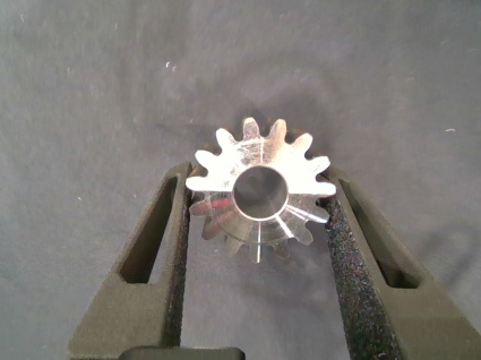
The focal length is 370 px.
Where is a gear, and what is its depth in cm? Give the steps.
Position in the image: (250, 204)
Edge pixels: (196, 153), (323, 222)
Size in pixels = √((323 - 196)² + (222 - 153)²) = 145 px
Real size ≈ 4.2 cm
Distance from the camera = focal length × real size / size in pixels = 370 × 4.2 / 145 = 10.7 cm
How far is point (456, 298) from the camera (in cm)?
17.5
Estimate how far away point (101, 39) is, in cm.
16.1
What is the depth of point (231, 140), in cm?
10.5
